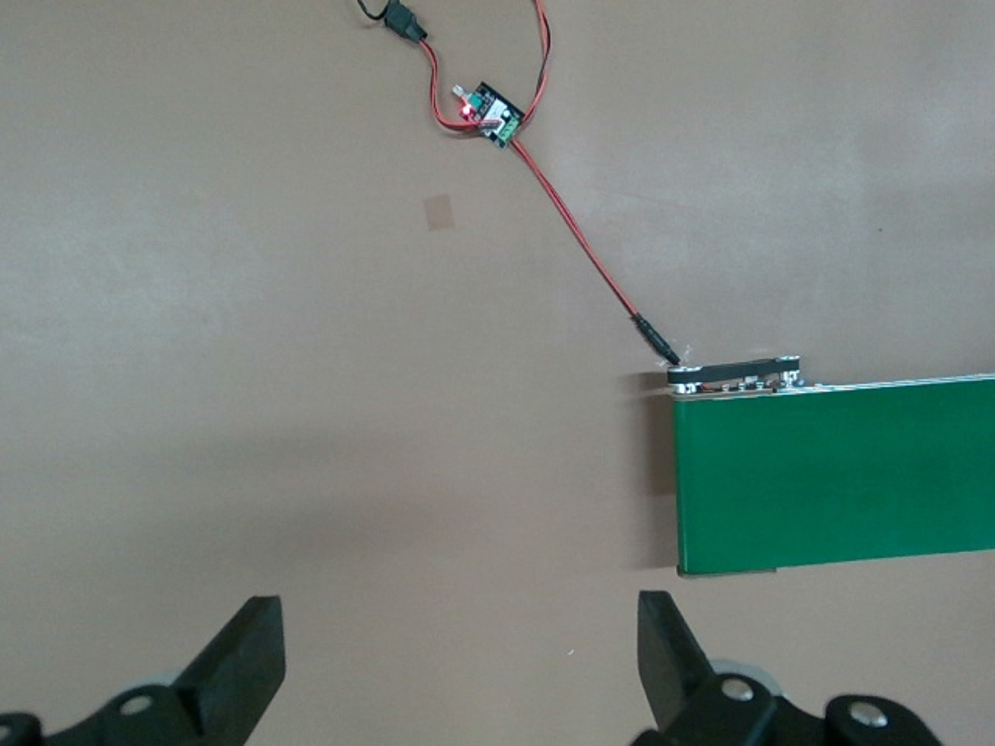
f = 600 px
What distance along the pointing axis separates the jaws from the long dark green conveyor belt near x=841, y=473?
about 0.332 metres
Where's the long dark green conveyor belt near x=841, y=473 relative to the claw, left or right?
right
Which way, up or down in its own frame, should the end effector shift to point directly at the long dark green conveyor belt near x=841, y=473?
down
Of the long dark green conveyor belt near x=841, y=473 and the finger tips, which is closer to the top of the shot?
the long dark green conveyor belt near x=841, y=473
